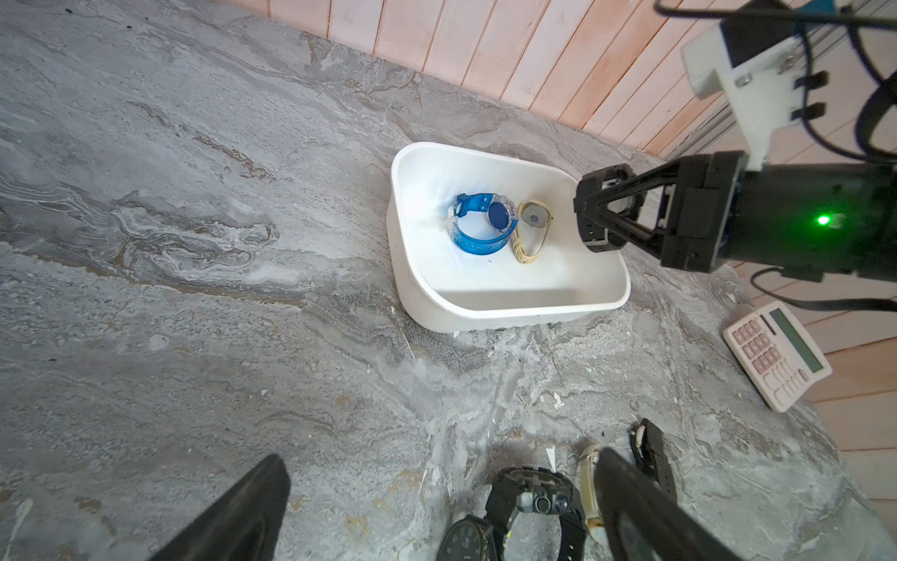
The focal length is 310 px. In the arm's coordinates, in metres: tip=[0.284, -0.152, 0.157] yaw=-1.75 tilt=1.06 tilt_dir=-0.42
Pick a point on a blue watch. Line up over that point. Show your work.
Blue watch: at (490, 203)
Where the gripper would land: (357, 479)
Offset right in the image: about 0.106 m
Offset up in the image: about 0.243 m
Image right, in the arm's axes = (cos(yaw), sin(yaw)) = (cos(-1.75), sin(-1.75)) = (-0.178, -0.984)
Image up, in the arm's axes = (-sin(yaw), cos(yaw)) = (0.984, -0.178)
Move = offset right * image right + offset up * image up = 0.106 * (-0.178, -0.984) + 0.243 * (0.984, -0.178) = (0.220, -0.148) m
Goal = tip + move = (0.284, -0.152) + (0.220, -0.148) = (0.504, -0.300) m
Distance to move = sqrt(0.220^2 + (-0.148)^2) = 0.265 m
Lined up before the move (within 0.02 m)? 0.265 >= 0.02, so no
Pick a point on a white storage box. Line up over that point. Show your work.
White storage box: at (462, 291)
Where the gripper would land: (357, 479)
Offset right in the image: about 0.079 m
Offset up in the image: about 0.146 m
Image right, in the arm's axes = (cos(yaw), sin(yaw)) = (cos(-1.75), sin(-1.75)) = (-0.178, -0.984)
Image up, in the arm's axes = (-sin(yaw), cos(yaw)) = (0.984, -0.178)
Move = offset right * image right + offset up * image up = 0.079 * (-0.178, -0.984) + 0.146 * (0.984, -0.178) = (0.130, -0.104) m
Goal = tip + move = (0.284, -0.152) + (0.130, -0.104) = (0.414, -0.256) m
Distance to move = sqrt(0.130^2 + (-0.104)^2) = 0.166 m
Lined up before the move (within 0.02 m)? 0.166 >= 0.02, so no
